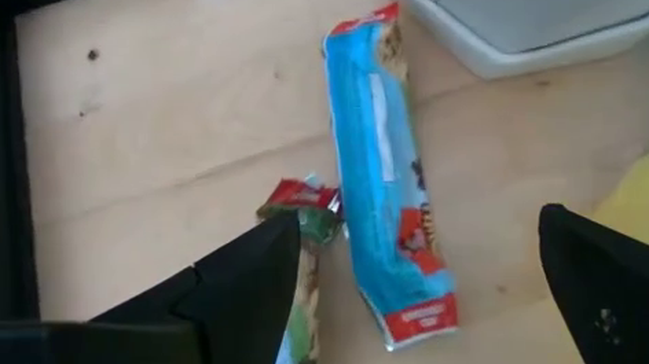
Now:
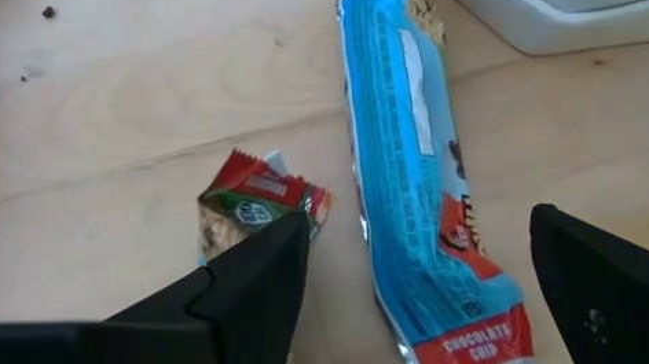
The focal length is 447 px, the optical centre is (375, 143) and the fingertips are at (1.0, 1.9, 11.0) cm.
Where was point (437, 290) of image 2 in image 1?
[395, 282]
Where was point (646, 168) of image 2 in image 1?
[573, 175]
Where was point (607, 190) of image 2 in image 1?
[539, 195]
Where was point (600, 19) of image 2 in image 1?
[534, 58]
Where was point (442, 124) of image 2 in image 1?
[404, 151]
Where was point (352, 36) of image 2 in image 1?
[333, 78]
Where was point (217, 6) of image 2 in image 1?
[227, 43]
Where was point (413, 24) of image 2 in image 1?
[381, 68]
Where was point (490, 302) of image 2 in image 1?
[431, 290]
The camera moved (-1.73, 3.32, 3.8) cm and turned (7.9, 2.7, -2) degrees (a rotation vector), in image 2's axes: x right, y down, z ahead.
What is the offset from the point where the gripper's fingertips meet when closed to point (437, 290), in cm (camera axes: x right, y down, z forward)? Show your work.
In image 1: (395, 282)
Lens distortion: small
With the camera's turn undone = (395, 282) rotated by (-7.9, -2.7, 2) degrees = (368, 353)
Disparity in x = 368 − 437 = -69 px
Pixels from centre = 368 − 375 = -7 px
Depth = (focal length × move right − pixels from centre × move ahead) / disparity = (447 × (-1.73) − (-7) × 3.8) / (-69) = (-773.31 − (-26.6)) / (-69) = -746.71 / (-69) = 10.8 cm
Right of the camera = (x − centre x) × depth / focal length = (437 − 375) × 10.8 / 447 = 1.5 cm
Down from the camera = (y − centre y) × depth / focal length = (290 − 143) × 10.8 / 447 = 3.6 cm
From the fingertips = (right, down, depth) − fingertips = (1.5, 3.6, 10.8) − (1.0, 1.9, 11.0) = (0.5, 1.7, -0.2) cm
Would the fingertips close on that exact spot? maybe
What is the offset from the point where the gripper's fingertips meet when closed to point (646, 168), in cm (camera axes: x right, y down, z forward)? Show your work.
In image 1: (573, 175)
Lens distortion: small
With the camera's turn undone = (573, 175) rotated by (-7.9, -2.7, 2) degrees = (550, 243)
Disparity in x = 550 − 646 = -96 px
Pixels from centre = 550 − 375 = 175 px
Depth = (focal length × move right − pixels from centre × move ahead) / disparity = (447 × (-1.73) − 175 × 3.8) / (-96) = (-773.31 − 665) / (-96) = -1438.31 / (-96) = 15.0 cm
Right of the camera = (x − centre x) × depth / focal length = (646 − 375) × 15.0 / 447 = 9.1 cm
Down from the camera = (y − centre y) × depth / focal length = (168 − 143) × 15.0 / 447 = 0.8 cm
From the fingertips = (right, down, depth) − fingertips = (9.1, 0.8, 15.0) − (1.0, 1.9, 11.0) = (8.1, -1.1, 4.0) cm
Would the fingertips close on that exact spot? no
